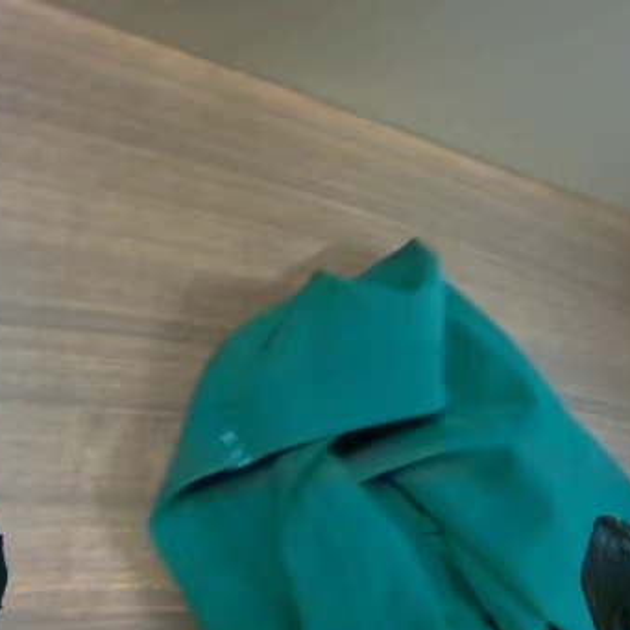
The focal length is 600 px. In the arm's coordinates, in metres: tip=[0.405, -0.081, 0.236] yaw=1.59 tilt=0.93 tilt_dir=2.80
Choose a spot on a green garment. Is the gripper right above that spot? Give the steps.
Green garment: at (394, 483)
Spot straight below the gripper: (85, 566)
Offset right in the image ≈ 0.172 m
Offset up in the image ≈ 0.051 m
Image right, in the arm's axes = (cos(yaw), sin(yaw)) = (cos(1.59), sin(1.59)) = (-0.019, 1.000)
Image up, in the arm's axes = (-sin(yaw), cos(yaw)) = (-1.000, -0.019)
Move = offset right * image right + offset up * image up = 0.172 * (-0.019, 1.000) + 0.051 * (-1.000, -0.019) = (-0.054, 0.171) m
Target = tip + move = (0.405, -0.081) + (-0.054, 0.171) = (0.351, 0.090) m
Distance to move = sqrt((-0.054)^2 + 0.171^2) = 0.179 m
Lined up (within 0.02 m)? 0.179 >= 0.02, so no
